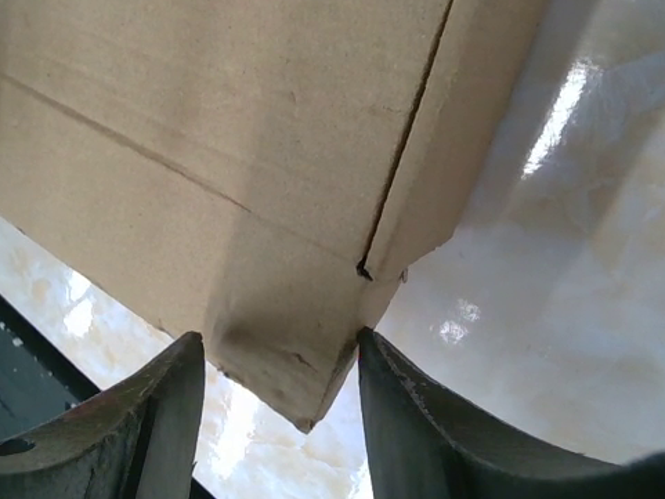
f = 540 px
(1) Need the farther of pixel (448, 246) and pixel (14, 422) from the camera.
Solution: pixel (14, 422)
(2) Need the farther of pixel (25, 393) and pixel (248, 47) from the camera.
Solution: pixel (25, 393)
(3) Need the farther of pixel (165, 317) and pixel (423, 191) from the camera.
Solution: pixel (165, 317)
